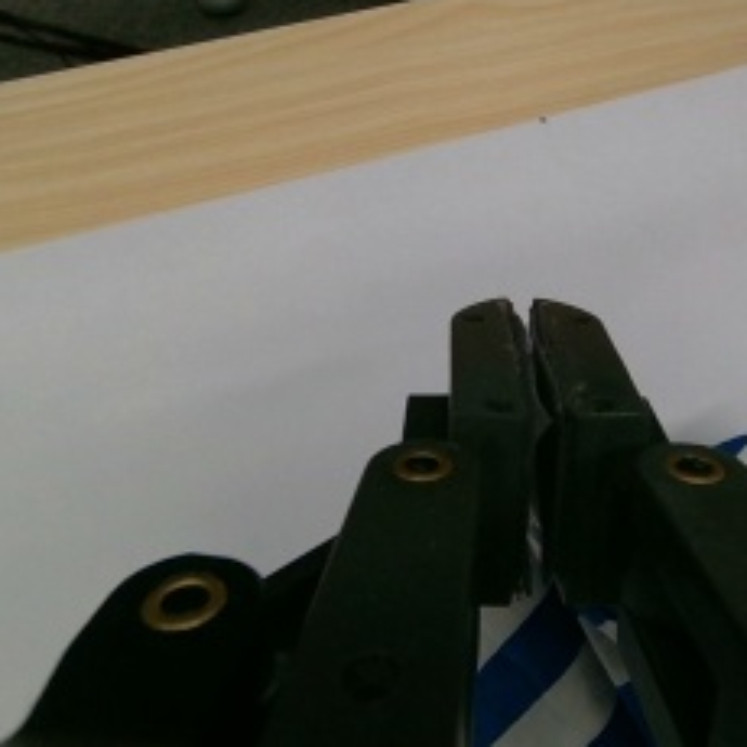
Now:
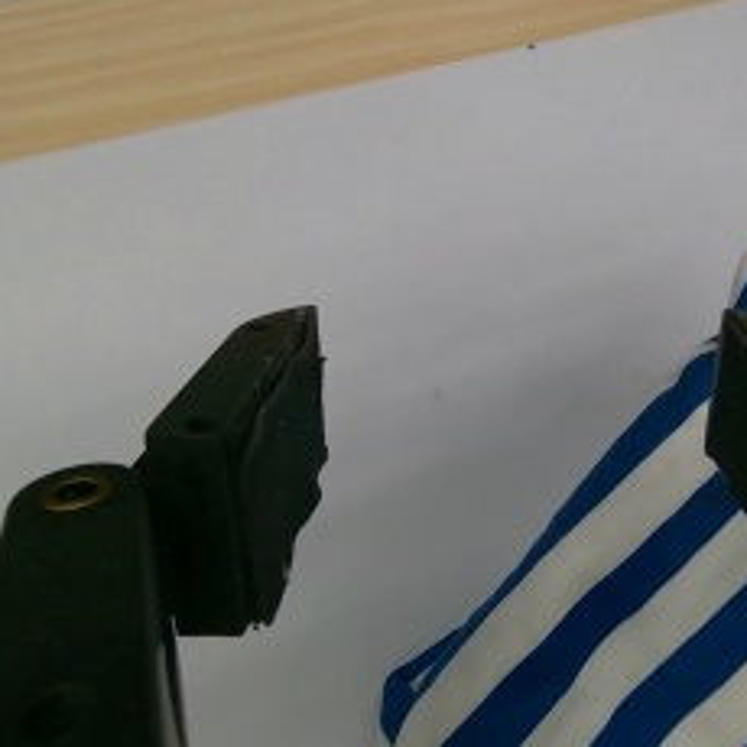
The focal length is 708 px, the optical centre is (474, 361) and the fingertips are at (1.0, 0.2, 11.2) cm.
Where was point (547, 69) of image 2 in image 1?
[559, 143]
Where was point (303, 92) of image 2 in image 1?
[337, 157]
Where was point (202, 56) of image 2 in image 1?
[248, 123]
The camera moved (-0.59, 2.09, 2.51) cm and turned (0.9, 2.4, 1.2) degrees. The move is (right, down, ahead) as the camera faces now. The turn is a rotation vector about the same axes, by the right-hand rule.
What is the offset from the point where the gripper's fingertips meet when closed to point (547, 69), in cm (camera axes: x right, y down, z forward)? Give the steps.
Same point in image 1: (559, 143)
Lens distortion: small
With the camera's turn undone = (559, 143) rotated by (-0.9, -2.4, -1.2) degrees = (524, 155)
Shift in y = 155 − 69 = 86 px
Pixels from centre = 155 − 361 = -206 px
Depth = (focal length × move down − pixels from centre × move ahead) ÷ shift = (708 × 2.09 − (-206) × 2.51) ÷ 86 = (1479.72 − (-517.06)) ÷ 86 = 1996.78 ÷ 86 = 23.2 cm
Right of the camera = (x − centre x) × depth ÷ focal length = (547 − 474) × 23.2 ÷ 708 = 2.4 cm
Down from the camera = (y − centre y) × depth ÷ focal length = (69 − 361) × 23.2 ÷ 708 = -9.6 cm
From the fingertips = (right, down, depth) − fingertips = (2.4, -9.6, 23.2) − (1.0, 0.2, 11.2) = (1.4, -9.8, 12.0) cm
Between the fingers? no
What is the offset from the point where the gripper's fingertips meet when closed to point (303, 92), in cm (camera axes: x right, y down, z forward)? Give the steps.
Same point in image 1: (337, 157)
Lens distortion: small
With the camera's turn undone = (337, 157) rotated by (-0.9, -2.4, -1.2) degrees = (302, 170)
Shift in y = 170 − 92 = 78 px
Pixels from centre = 170 − 361 = -191 px
Depth = (focal length × move down − pixels from centre × move ahead) ÷ shift = (708 × 2.09 − (-191) × 2.51) ÷ 78 = (1479.72 − (-479.41)) ÷ 78 = 1959.13 ÷ 78 = 25.1 cm
Right of the camera = (x − centre x) × depth ÷ focal length = (303 − 474) × 25.1 ÷ 708 = -6.1 cm
Down from the camera = (y − centre y) × depth ÷ focal length = (92 − 361) × 25.1 ÷ 708 = -9.5 cm
From the fingertips = (right, down, depth) − fingertips = (-6.1, -9.5, 25.1) − (1.0, 0.2, 11.2) = (-7.1, -9.7, 13.9) cm
Between the fingers? no
